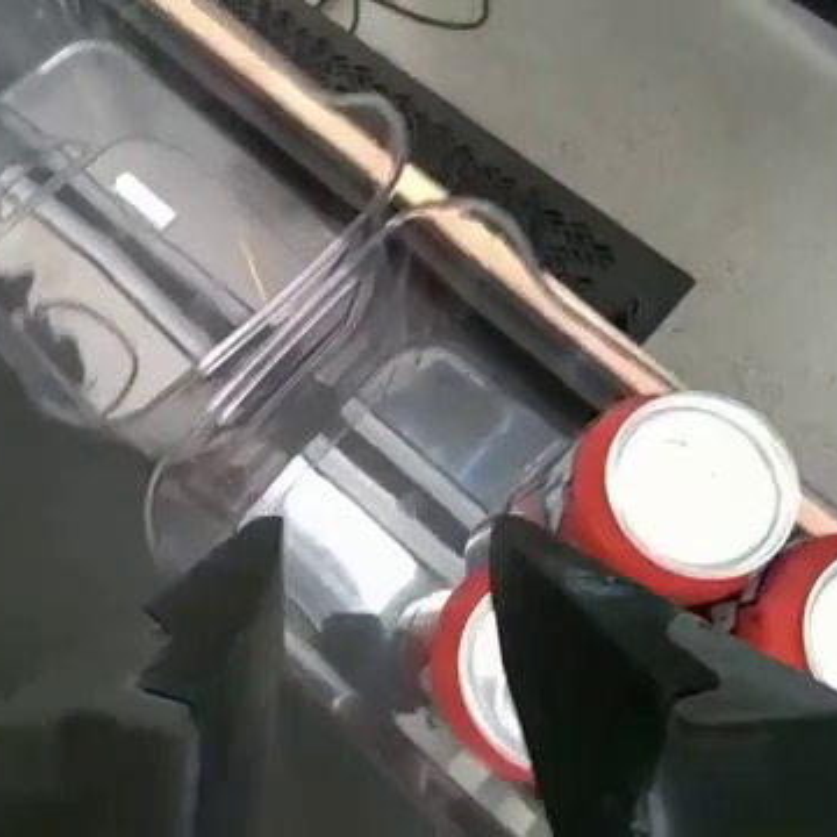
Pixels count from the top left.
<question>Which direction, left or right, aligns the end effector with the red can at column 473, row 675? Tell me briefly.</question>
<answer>The red can at column 473, row 675 lies to the gripper's right.</answer>
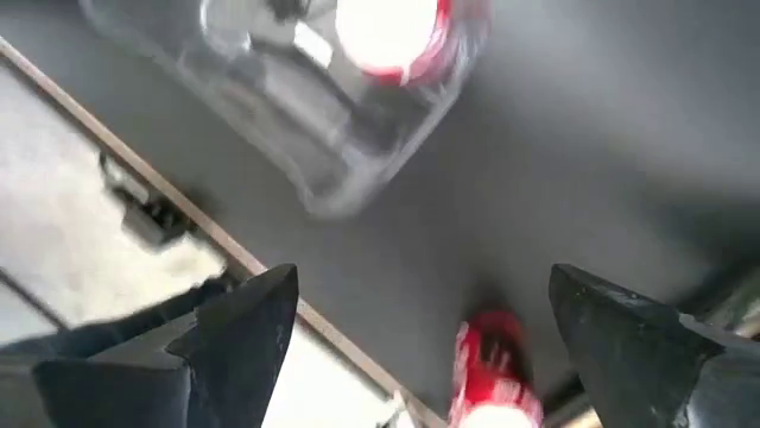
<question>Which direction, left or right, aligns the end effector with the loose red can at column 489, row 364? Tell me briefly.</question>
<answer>The loose red can at column 489, row 364 lies to the gripper's right.</answer>
